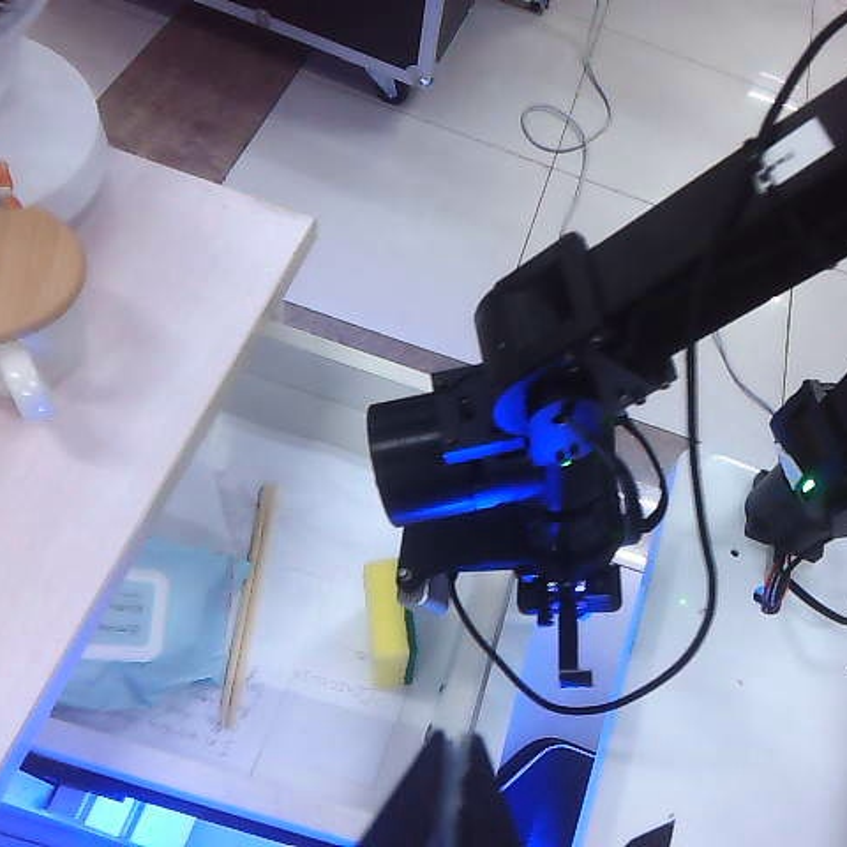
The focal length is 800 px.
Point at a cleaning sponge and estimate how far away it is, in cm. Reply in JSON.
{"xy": [383, 622], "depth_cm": 54.8}
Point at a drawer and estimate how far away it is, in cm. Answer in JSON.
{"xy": [309, 581], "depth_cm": 65.0}
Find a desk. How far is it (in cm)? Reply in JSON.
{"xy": [112, 459], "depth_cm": 49.5}
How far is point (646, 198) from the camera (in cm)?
187.6
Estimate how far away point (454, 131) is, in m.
1.830
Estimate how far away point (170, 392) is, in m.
0.527
